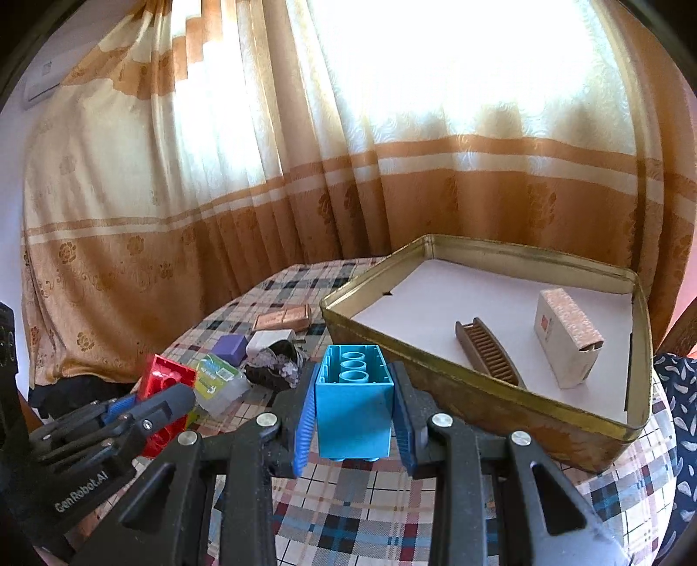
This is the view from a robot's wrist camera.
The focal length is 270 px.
Depth comparison of the blue toy brick at (354,405) and the gold tin at (479,392): the farther is the gold tin.
Between the dark crystal rock at (274,370) and the white carton at (566,343), the one lying at greater depth is the dark crystal rock.
Between the brown comb at (487,353) and the gold tin at (479,392), the distance is 5.6 centimeters.
The white carton at (566,343) and the point at (155,144) are 146.0 centimeters apart.
Straight-line distance, the blue toy brick at (354,405) to the dark crystal rock at (274,370): 14.0 centimeters.
